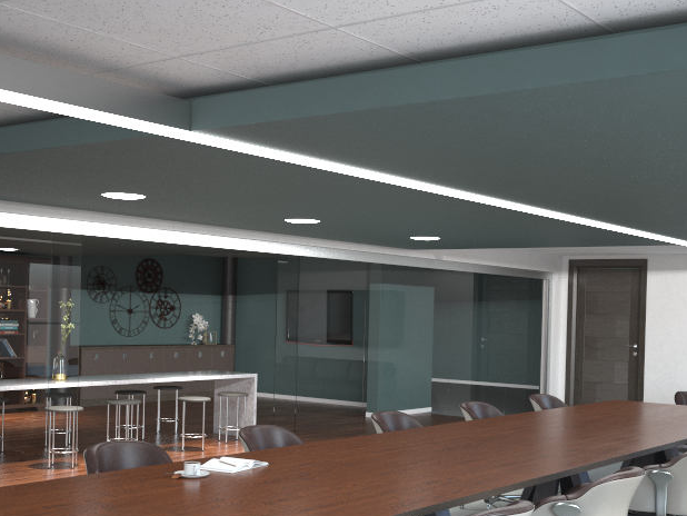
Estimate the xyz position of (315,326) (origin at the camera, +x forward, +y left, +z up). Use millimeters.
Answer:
(8827, 254, -615)

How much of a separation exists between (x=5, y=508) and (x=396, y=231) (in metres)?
4.79

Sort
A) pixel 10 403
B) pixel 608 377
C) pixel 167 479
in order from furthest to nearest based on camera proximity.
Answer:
1. pixel 608 377
2. pixel 10 403
3. pixel 167 479

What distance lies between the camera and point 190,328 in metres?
15.3

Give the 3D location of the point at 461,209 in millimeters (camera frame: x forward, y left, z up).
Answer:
(5938, -712, 289)

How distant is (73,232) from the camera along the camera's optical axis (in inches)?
267

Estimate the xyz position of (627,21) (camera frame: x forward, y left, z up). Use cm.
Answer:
(264, -76, 63)

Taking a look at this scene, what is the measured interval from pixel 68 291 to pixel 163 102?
11.8 ft

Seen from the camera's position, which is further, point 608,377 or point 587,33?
point 608,377

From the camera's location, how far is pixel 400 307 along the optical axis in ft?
32.5

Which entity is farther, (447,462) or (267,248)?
(267,248)

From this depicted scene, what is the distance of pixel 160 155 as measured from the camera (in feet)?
13.7

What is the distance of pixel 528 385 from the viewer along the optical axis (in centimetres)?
1207

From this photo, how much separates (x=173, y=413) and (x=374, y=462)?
882 centimetres

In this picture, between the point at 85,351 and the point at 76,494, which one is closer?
the point at 76,494

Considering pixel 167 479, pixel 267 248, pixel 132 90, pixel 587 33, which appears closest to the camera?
pixel 587 33

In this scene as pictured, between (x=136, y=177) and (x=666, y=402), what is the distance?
28.3 ft

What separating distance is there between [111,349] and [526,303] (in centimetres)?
582

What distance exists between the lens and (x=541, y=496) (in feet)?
18.9

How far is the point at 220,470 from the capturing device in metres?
4.16

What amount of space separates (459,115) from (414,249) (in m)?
6.68

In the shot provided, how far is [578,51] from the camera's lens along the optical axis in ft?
8.78

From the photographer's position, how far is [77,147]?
4040 mm
